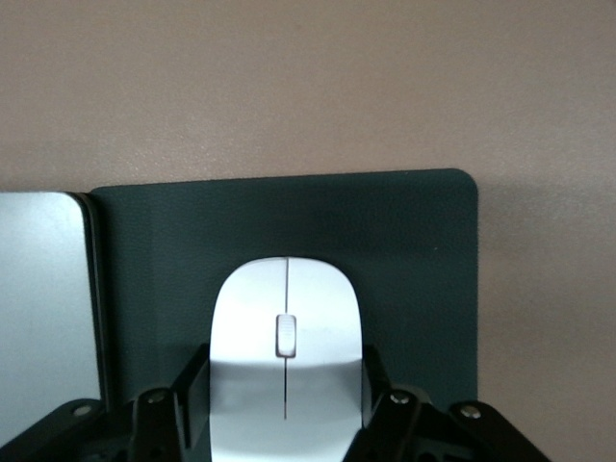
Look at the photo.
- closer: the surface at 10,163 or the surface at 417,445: The surface at 417,445.
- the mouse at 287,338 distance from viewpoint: 14 cm.
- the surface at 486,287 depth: 16 cm.
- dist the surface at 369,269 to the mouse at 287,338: 4 cm.
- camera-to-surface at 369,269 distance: 16 cm.
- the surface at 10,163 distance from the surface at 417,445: 18 cm.
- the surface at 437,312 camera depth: 16 cm.
